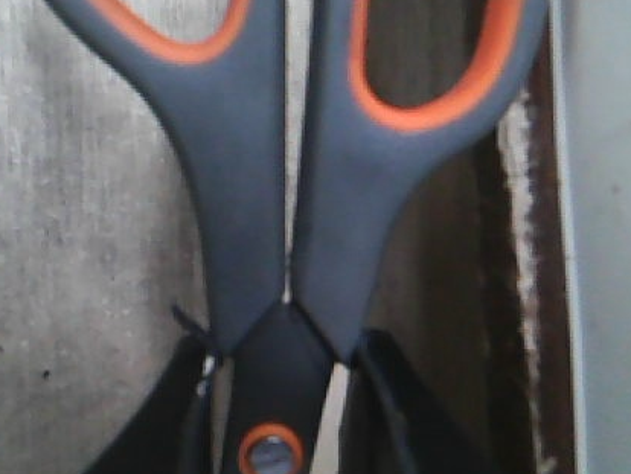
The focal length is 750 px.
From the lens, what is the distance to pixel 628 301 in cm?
12.6

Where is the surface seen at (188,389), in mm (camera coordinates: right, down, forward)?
(-18, 21, 105)

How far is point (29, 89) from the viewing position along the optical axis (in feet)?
0.59

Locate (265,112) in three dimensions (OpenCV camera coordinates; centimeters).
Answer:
(-0.7, -1.8, 10.8)

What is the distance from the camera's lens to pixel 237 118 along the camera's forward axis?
107mm

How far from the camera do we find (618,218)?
0.12 meters

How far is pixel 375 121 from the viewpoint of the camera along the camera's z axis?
109mm

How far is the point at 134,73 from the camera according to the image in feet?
0.34

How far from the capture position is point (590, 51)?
0.398 feet

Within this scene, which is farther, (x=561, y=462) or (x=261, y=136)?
(x=561, y=462)

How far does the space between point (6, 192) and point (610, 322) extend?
135mm

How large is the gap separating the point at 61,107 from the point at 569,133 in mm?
120

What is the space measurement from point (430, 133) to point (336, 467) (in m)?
0.12

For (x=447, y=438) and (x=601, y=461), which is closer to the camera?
(x=447, y=438)

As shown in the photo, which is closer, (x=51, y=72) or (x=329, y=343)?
(x=329, y=343)

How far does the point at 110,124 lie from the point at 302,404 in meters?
0.10

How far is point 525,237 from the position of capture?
13.6 centimetres

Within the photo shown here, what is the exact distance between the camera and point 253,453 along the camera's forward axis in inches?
4.64

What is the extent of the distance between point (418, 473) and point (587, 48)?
75 millimetres

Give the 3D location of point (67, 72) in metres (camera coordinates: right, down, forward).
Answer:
(-0.062, -0.041, 0.183)

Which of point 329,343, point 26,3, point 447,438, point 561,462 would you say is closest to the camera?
point 447,438

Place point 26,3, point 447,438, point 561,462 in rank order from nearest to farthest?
point 447,438 < point 561,462 < point 26,3

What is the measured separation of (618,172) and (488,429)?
0.06m
